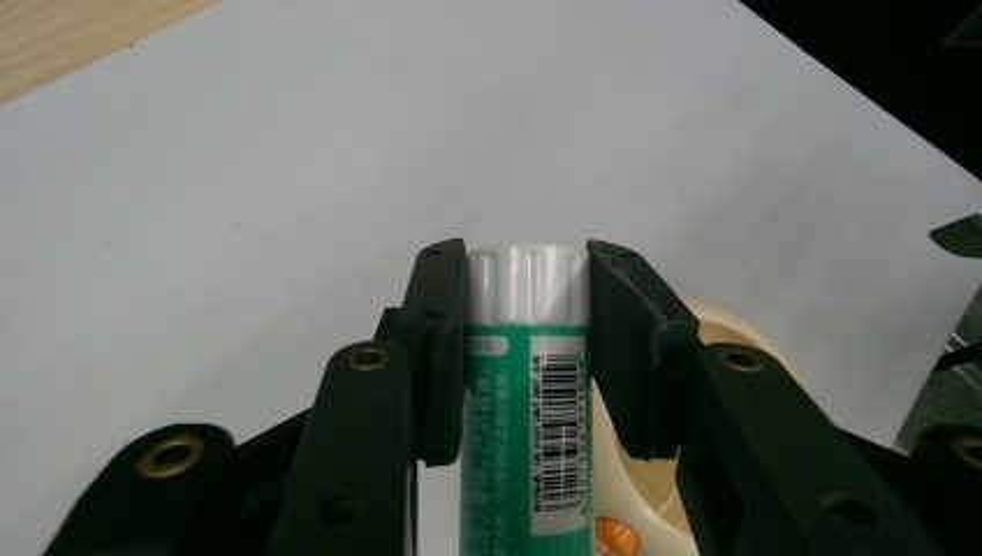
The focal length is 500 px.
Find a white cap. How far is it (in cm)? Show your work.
Location: (529, 279)
Edges: (471, 283), (589, 283)
Size in the image = 589 − 471 = 118 px
Physical size ≈ 2.2 cm
Distance = focal length × physical size ÷ size in the image = 500 × 2.2 ÷ 118 = 9.3 cm
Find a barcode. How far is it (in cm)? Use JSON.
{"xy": [561, 455], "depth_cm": 8.5}
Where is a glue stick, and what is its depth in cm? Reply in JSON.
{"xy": [526, 464], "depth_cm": 8.3}
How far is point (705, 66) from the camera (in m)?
0.390
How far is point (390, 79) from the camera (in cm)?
33.4
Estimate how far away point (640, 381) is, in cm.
7.9
